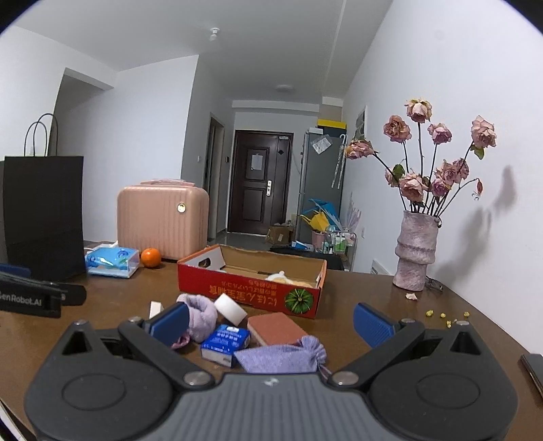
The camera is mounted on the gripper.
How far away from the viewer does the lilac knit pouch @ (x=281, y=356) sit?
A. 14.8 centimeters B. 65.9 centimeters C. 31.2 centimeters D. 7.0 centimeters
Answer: C
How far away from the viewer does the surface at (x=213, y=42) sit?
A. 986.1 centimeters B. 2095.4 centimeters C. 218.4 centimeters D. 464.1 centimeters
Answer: C
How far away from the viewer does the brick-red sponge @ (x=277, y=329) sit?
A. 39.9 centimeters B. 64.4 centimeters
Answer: A
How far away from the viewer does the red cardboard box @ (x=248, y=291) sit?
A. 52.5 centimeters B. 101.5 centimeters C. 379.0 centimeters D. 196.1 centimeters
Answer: A
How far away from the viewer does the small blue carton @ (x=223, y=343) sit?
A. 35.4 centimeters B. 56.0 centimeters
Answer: A
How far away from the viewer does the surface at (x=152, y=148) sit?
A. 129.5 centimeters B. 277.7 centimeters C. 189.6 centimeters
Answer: B
